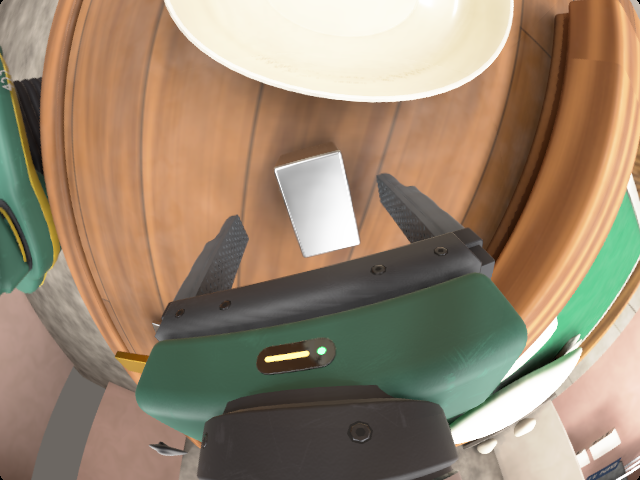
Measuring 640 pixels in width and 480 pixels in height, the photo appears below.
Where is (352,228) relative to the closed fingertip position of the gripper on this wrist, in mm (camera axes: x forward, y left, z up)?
(2, -34, -16)

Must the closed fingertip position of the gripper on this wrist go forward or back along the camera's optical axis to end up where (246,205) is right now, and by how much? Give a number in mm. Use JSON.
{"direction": "forward", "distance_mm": 39}

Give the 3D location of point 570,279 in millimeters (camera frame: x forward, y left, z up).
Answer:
(151, -265, -42)

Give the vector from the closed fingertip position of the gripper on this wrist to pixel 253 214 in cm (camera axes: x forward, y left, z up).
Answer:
(4.5, 5.7, 0.0)

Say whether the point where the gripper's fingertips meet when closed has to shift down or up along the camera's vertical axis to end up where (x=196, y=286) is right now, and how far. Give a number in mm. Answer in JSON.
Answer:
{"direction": "down", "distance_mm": 48}

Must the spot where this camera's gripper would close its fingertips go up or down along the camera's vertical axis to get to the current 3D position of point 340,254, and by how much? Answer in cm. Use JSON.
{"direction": "down", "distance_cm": 4.1}

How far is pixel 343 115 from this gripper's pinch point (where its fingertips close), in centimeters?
8.6

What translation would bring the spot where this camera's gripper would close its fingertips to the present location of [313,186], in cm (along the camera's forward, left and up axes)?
(-1.7, -0.4, 1.3)

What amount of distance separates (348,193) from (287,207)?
0.150 ft

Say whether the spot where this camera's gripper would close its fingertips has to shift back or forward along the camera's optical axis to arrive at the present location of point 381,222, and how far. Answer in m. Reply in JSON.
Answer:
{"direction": "forward", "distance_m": 0.058}

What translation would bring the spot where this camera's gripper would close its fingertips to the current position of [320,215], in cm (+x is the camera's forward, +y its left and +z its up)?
(-0.5, -0.9, -0.7)

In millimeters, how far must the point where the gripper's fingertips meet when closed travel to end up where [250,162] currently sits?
73

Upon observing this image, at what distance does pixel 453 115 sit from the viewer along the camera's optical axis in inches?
7.29

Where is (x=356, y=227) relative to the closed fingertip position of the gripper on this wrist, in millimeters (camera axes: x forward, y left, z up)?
(2, -37, -15)

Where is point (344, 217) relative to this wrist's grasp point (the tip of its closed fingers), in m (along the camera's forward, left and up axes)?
(-0.003, -0.027, -0.008)

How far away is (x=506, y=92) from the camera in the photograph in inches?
6.58

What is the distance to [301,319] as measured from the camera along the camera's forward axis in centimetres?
6.3

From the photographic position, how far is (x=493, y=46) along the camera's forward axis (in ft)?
0.331

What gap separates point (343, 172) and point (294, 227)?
56mm

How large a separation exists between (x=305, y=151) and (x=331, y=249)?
0.268 feet
